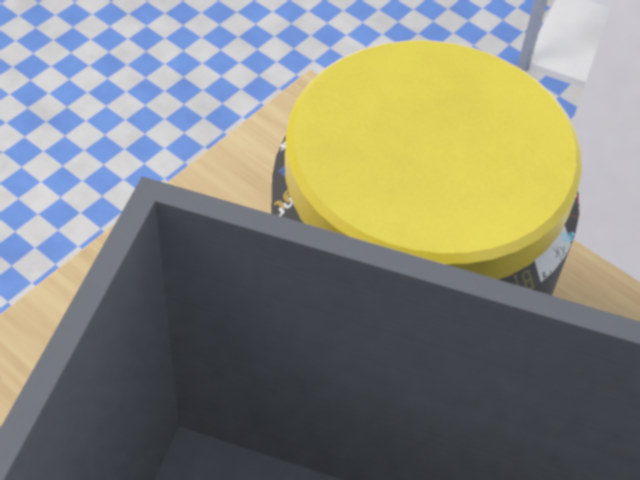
**Question:** The point at [474, 448] and the point at [106, 68]: which is further from the camera?
**Answer:** My answer is the point at [106, 68].

**Question:** From the point at [437, 422], how far is the point at [577, 33]?
**Answer:** About 158.1 cm, straight-line.

**Question:** From the camera, how far is the point at [577, 33]?
**Answer:** Around 180.1 cm.

**Question:** Between the point at [180, 333] and the point at [474, 448], how far is it?
**Answer:** Looks like 8.9 cm.

**Question:** Based on this photo, what's the distance between the point at [583, 389] and the point at [106, 68]?
**Answer:** Somewhere around 152.4 cm.

